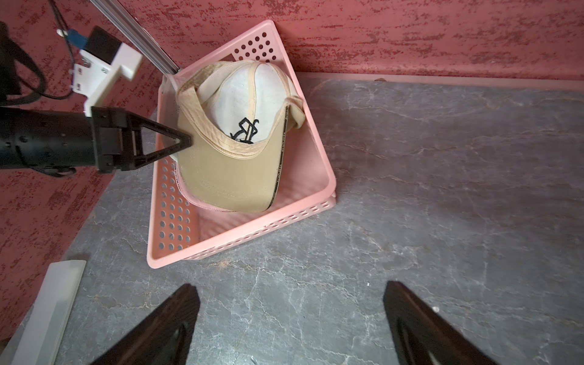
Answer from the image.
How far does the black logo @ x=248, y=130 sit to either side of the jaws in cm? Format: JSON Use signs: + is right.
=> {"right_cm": -6.5}
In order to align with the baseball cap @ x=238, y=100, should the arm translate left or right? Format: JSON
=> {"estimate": "left"}
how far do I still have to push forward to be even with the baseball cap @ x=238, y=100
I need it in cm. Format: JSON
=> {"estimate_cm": 28.5}
